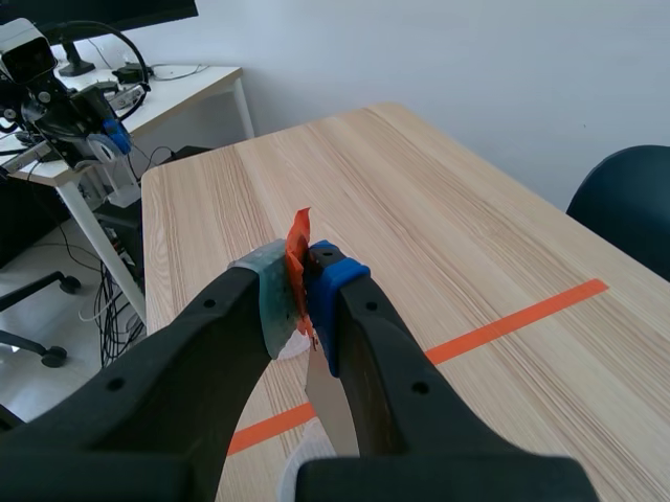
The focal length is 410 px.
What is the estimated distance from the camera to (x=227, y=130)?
1495mm

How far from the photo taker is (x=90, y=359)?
145.6 cm

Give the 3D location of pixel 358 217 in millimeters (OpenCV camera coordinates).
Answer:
(27, -51, 653)

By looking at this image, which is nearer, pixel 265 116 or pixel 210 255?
pixel 210 255

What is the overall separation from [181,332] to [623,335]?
0.494m

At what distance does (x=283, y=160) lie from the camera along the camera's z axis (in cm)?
82.8

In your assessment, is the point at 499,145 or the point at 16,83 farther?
the point at 499,145

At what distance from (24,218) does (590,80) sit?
2.384m

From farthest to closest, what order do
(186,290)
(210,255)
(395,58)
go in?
(395,58) > (210,255) > (186,290)

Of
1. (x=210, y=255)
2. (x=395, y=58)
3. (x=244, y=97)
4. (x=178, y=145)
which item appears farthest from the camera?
(x=178, y=145)

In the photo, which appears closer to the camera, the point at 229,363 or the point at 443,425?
the point at 443,425

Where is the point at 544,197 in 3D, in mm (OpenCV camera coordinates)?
(581, -148, 1165)

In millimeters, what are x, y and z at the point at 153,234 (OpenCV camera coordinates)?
(-320, -24, 692)

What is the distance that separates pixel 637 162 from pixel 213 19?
4.086 ft

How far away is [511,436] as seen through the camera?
0.373 meters

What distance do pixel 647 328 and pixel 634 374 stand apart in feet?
0.216

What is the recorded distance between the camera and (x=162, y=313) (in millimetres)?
550

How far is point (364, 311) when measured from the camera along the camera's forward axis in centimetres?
8.8

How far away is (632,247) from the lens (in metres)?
0.584

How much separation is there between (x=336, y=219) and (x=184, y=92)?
851 millimetres

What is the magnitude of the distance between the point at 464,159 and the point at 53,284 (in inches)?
73.02

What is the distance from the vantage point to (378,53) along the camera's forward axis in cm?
112.2

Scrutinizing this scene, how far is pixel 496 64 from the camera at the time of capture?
3.292ft
